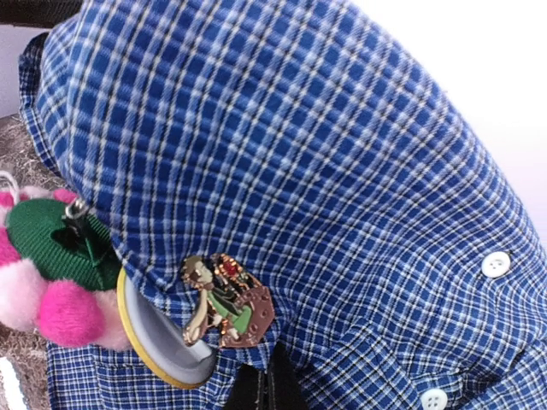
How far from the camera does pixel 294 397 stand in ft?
0.199

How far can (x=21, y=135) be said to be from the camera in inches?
14.09

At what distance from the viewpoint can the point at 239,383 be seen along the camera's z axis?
0.067 meters

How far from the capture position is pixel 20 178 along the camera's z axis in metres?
0.283

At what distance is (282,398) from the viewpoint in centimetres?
6.1

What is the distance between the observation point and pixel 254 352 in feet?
0.261

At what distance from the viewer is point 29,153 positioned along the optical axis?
12.85 inches
